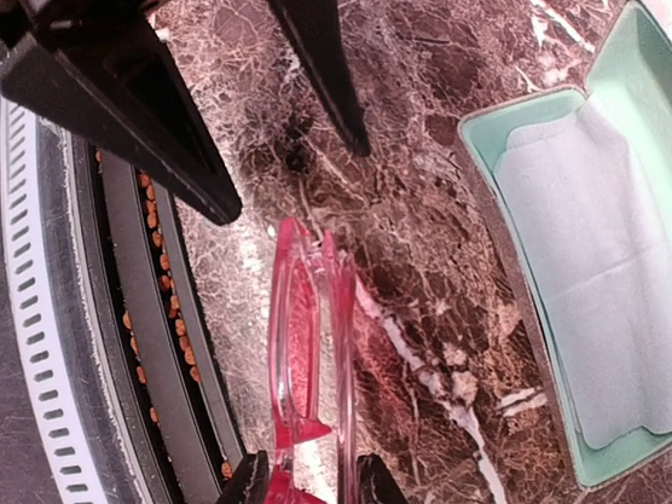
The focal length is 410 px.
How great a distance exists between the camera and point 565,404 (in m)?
0.135

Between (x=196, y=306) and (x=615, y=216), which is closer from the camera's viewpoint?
(x=615, y=216)

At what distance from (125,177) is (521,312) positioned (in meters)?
0.199

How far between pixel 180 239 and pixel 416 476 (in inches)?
5.89

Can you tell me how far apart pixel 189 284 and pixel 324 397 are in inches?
3.11

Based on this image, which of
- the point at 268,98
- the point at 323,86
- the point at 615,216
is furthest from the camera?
the point at 268,98

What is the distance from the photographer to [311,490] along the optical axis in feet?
0.521

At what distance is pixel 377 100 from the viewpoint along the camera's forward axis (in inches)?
7.11

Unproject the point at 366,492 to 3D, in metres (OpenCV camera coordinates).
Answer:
(0.007, 0.046, 0.071)

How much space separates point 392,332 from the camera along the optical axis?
165 millimetres

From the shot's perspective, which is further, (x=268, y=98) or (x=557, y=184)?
(x=268, y=98)

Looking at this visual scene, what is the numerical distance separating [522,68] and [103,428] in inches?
10.70

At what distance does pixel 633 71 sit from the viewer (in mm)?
123

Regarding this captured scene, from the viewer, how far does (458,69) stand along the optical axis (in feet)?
0.582

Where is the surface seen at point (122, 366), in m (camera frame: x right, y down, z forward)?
(-0.104, 0.056, 0.179)

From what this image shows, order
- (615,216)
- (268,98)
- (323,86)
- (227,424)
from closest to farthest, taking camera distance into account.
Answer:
(323,86), (615,216), (227,424), (268,98)

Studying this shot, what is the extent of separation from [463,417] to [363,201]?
9.9cm

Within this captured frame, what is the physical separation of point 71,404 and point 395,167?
0.661 ft

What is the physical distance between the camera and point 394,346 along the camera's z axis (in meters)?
0.164

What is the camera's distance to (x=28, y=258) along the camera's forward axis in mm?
195

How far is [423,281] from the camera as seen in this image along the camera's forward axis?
166 mm

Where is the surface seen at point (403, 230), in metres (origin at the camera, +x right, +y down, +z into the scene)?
(0.028, -0.009, 0.170)
